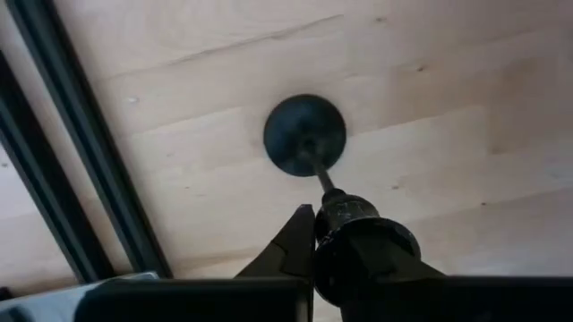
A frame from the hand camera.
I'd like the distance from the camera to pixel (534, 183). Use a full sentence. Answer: Pixel (534, 183) has a depth from the camera of 24.3 cm.
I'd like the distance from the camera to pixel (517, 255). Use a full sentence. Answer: Pixel (517, 255) has a depth from the camera of 26.6 cm.
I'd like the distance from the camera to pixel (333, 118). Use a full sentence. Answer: Pixel (333, 118) has a depth from the camera of 22.2 cm.
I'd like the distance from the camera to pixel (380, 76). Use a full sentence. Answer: Pixel (380, 76) has a depth from the camera of 21.9 cm.
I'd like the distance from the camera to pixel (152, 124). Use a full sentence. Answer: Pixel (152, 124) has a depth from the camera of 23.3 cm.
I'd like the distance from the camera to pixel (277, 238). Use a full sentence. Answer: Pixel (277, 238) has a depth from the camera of 7.7 cm.
